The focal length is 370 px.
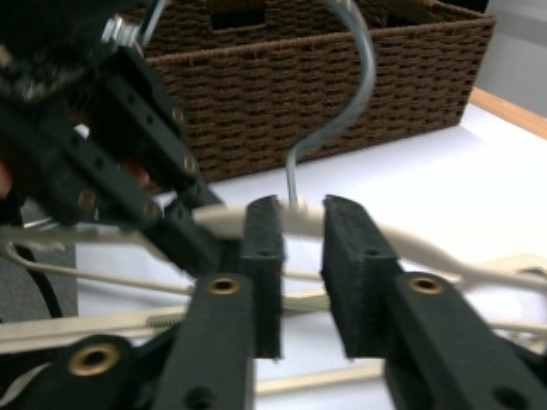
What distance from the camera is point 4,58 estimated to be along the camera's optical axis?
0.112 metres

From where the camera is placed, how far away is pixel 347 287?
8.2 centimetres

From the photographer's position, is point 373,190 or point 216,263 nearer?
point 216,263

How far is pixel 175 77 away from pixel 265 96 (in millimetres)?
78

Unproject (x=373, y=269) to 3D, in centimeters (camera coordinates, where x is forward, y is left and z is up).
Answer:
(7.7, -2.1, -1.3)

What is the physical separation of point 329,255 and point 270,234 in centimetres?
1.9

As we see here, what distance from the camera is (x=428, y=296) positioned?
0.067 meters

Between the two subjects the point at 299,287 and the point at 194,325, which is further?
the point at 299,287

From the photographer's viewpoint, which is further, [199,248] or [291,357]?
[291,357]

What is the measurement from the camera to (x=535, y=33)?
128.5 centimetres

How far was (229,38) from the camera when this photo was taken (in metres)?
0.542

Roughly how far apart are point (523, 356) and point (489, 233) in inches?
10.87

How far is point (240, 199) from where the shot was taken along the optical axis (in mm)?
341

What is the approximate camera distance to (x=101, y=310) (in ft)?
0.818

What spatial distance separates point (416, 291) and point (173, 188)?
0.119 m

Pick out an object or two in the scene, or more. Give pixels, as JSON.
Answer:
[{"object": "wire hook", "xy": [364, 79]}]

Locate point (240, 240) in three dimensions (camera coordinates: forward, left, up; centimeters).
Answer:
(16.0, 1.4, -1.5)

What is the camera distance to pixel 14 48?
11.3 centimetres
